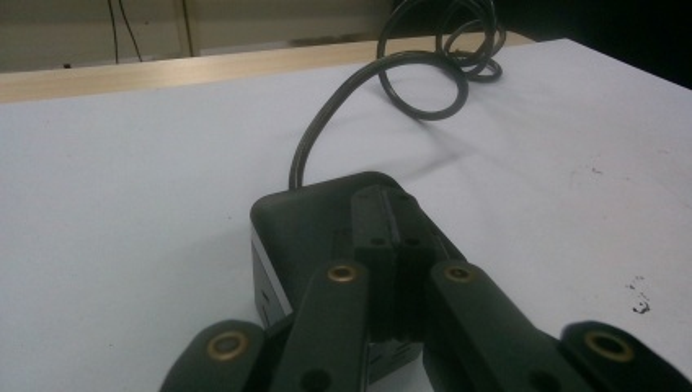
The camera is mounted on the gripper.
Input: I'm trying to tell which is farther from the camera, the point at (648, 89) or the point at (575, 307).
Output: point at (648, 89)
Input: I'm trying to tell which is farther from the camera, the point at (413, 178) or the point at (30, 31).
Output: point at (30, 31)
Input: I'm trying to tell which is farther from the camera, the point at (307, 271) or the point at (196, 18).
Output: point at (196, 18)
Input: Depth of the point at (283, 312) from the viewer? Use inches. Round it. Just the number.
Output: 4
